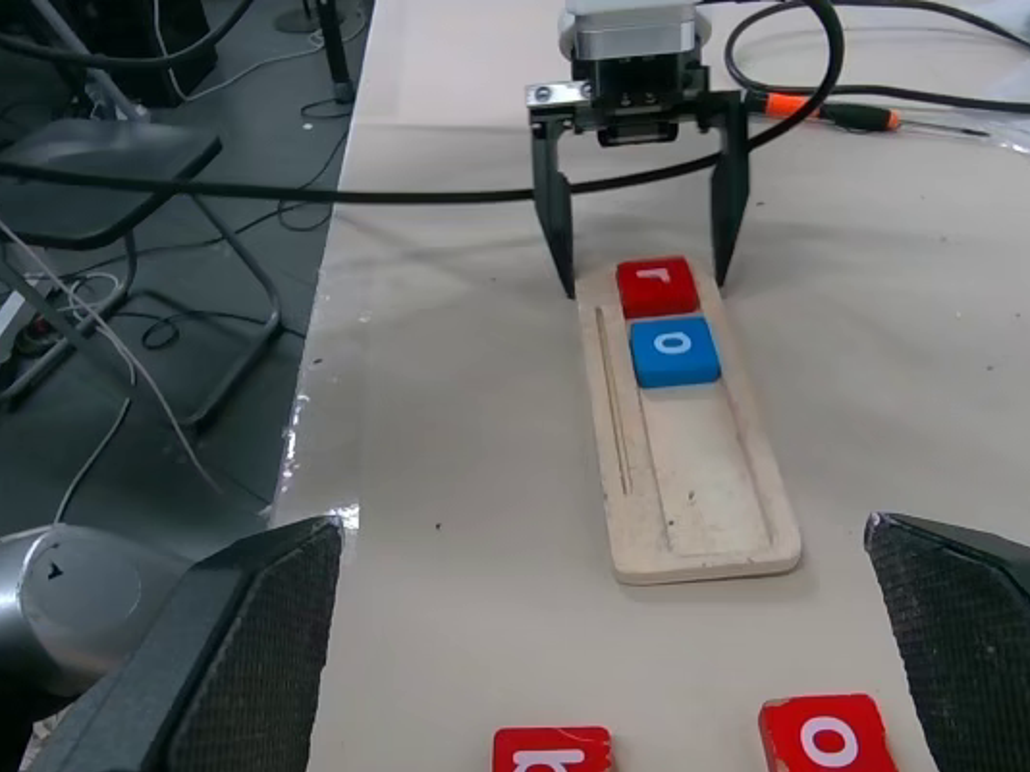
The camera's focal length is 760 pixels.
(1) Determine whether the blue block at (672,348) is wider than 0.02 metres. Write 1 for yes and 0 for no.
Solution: 1
